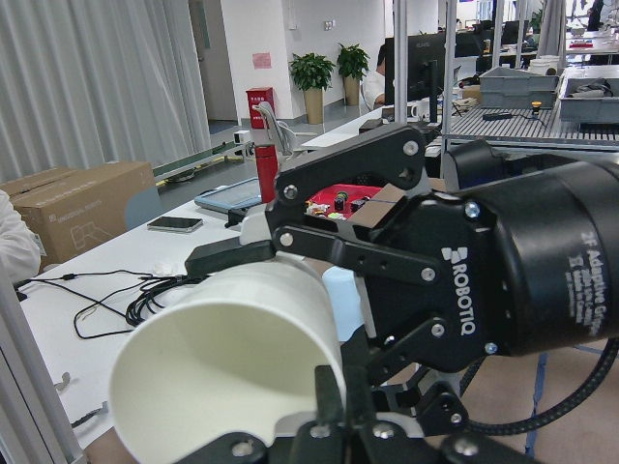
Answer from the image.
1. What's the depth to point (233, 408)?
0.190 metres
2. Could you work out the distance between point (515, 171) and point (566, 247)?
0.095 metres
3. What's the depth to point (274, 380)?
0.201 metres
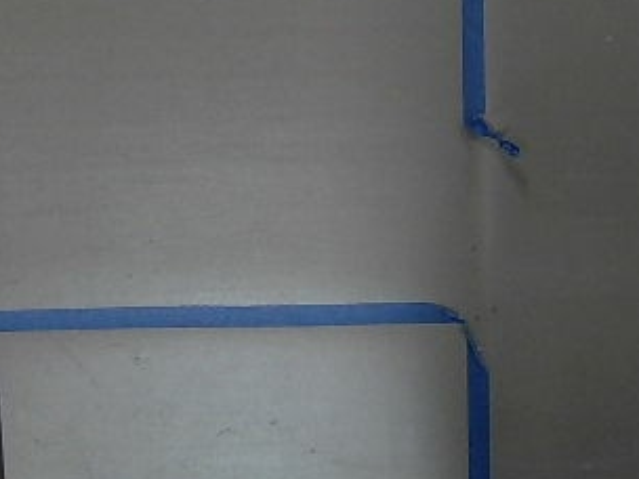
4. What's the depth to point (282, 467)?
0.465 metres
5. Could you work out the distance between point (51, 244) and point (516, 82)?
0.228 metres
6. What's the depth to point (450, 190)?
0.445 metres
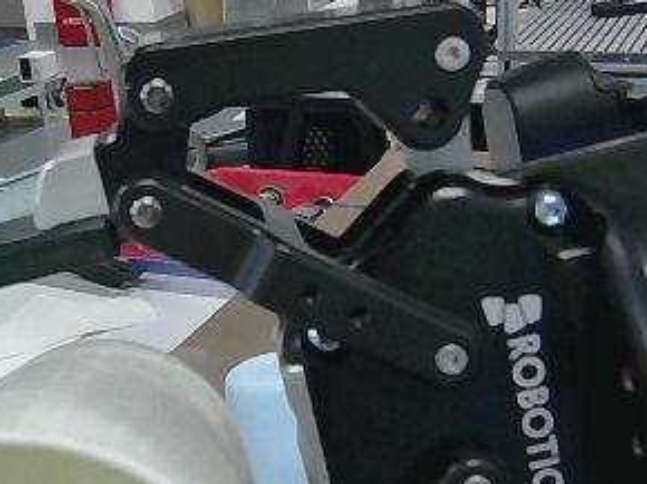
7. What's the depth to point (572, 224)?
0.180 metres
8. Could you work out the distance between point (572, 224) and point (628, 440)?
0.037 metres
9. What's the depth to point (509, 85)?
0.264 metres
